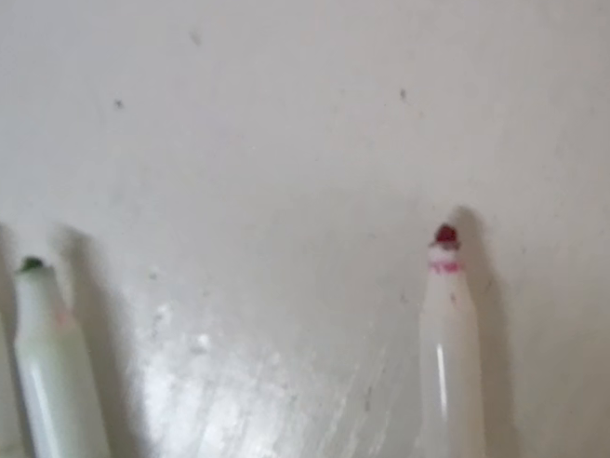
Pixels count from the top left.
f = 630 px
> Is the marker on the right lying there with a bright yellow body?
No, its body is whitish.
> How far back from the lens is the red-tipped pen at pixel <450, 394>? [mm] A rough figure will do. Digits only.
83
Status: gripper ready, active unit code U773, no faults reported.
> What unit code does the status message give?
The status message gives the unit code U773.
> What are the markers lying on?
A pale, slightly shiny surface.
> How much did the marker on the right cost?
The photo can't show that.
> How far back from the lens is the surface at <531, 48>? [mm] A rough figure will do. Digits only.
83
